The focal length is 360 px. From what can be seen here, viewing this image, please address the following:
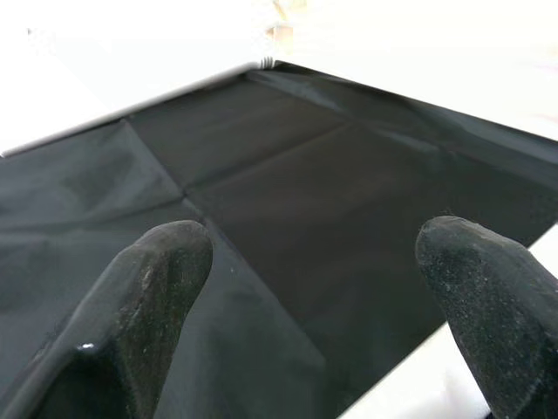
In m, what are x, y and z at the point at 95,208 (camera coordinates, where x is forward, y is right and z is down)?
(0.308, -0.165, -0.001)

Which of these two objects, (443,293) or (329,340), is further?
(329,340)

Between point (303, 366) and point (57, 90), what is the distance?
0.532 metres

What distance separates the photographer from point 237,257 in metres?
0.228

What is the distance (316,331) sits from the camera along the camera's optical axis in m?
0.178

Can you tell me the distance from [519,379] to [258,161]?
0.940ft

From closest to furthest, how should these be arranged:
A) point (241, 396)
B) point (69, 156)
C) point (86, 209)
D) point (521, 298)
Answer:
point (521, 298), point (241, 396), point (86, 209), point (69, 156)

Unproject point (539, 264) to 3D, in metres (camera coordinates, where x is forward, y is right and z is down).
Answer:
(0.067, 0.049, 0.011)

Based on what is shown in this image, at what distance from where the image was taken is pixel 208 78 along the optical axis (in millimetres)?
540

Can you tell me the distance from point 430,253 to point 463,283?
0.013 metres

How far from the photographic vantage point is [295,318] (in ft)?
0.608

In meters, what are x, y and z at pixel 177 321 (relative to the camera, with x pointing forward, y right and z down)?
(0.079, -0.024, 0.025)

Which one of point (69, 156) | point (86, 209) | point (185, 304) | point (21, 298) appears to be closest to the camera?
point (185, 304)

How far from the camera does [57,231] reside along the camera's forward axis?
28.6 cm

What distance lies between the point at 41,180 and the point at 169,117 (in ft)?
0.563

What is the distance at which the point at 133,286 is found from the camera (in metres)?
0.063

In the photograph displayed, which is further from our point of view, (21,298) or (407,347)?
(21,298)

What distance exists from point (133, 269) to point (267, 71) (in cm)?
54.0

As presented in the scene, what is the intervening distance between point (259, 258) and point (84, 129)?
1.260 feet

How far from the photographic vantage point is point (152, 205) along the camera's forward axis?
11.69 inches

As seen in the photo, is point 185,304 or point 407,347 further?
point 407,347

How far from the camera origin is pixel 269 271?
0.214 meters

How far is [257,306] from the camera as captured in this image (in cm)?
19.4
